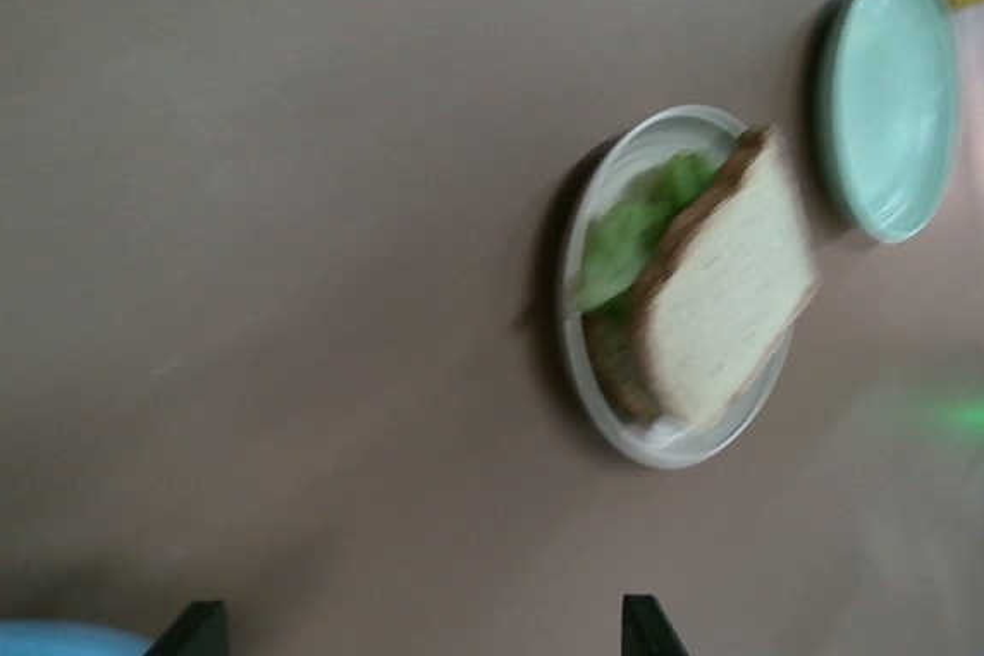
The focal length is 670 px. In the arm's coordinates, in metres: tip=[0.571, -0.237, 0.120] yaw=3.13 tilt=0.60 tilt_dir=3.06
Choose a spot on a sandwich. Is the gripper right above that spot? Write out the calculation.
Sandwich: pixel (716, 295)
Going straight down, the gripper lands at: (268, 484)
Offset right in the picture ≈ 0.228 m
Offset up in the picture ≈ 0.070 m
Picture right, in the arm's axes = (cos(yaw), sin(yaw)) = (cos(3.13), sin(3.13)) = (-1.000, 0.012)
Picture up, in the arm's axes = (-sin(yaw), cos(yaw)) = (-0.012, -1.000)
Move = offset right × picture right + offset up × picture up = 0.228 × (-1.000, 0.012) + 0.070 × (-0.012, -1.000) = (-0.229, -0.067) m
Goal = tip + move = (0.571, -0.237) + (-0.229, -0.067) = (0.342, -0.304) m
Length of the move = √((-0.229)² + (-0.067)²) = 0.239 m
Lined up (within 0.02 m)? 0.239 ≥ 0.02, so no
